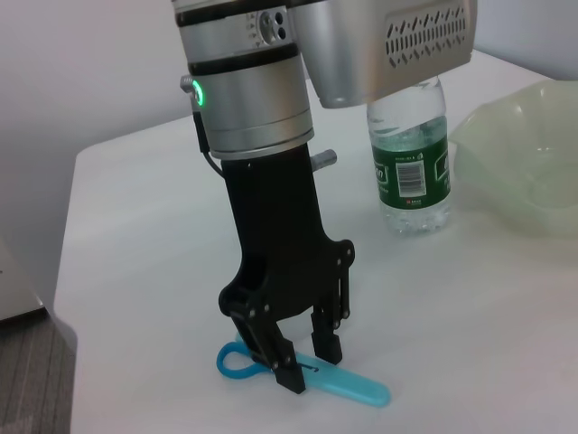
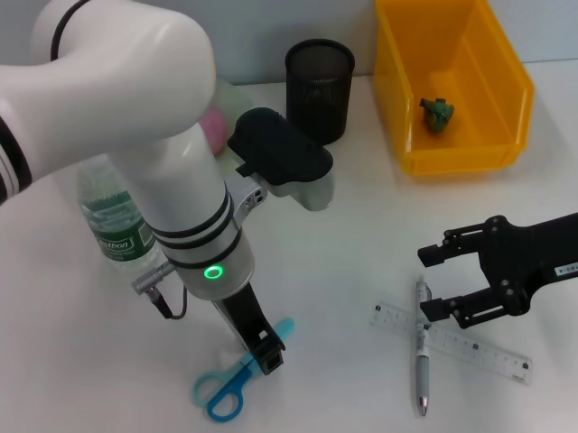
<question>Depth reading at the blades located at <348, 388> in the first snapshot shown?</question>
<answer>The picture puts the blades located at <348, 388> in the first snapshot shown at a depth of 13.3 inches.</answer>
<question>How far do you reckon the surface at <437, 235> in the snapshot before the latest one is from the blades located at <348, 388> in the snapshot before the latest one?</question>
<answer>The straight-line distance between the surface at <437, 235> in the snapshot before the latest one and the blades located at <348, 388> in the snapshot before the latest one is 6.8 inches.</answer>
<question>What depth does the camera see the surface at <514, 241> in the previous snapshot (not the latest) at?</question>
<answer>The camera depth at the surface at <514, 241> in the previous snapshot (not the latest) is 17.0 inches.</answer>
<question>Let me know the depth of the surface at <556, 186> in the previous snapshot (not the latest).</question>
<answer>The distance between the lens and the surface at <556, 186> in the previous snapshot (not the latest) is 18.7 inches.</answer>
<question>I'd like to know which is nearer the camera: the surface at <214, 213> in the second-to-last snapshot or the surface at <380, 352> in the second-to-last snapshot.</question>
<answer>Of the surface at <214, 213> in the second-to-last snapshot and the surface at <380, 352> in the second-to-last snapshot, the shallower in depth is the surface at <380, 352> in the second-to-last snapshot.</answer>
